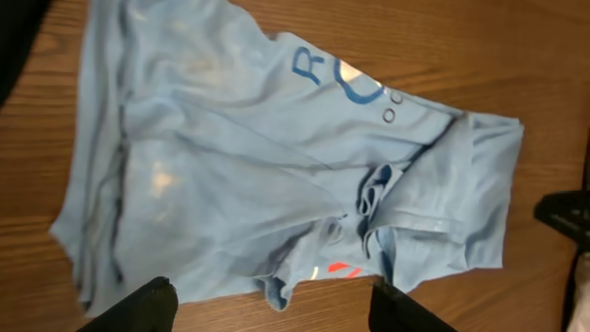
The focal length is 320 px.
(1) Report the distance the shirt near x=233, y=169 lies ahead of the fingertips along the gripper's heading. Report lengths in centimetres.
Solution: Estimated 18 centimetres.
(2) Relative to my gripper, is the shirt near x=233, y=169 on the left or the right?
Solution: Left, as far as I can tell.
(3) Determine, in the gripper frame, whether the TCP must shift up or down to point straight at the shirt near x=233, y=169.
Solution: The gripper should go down.
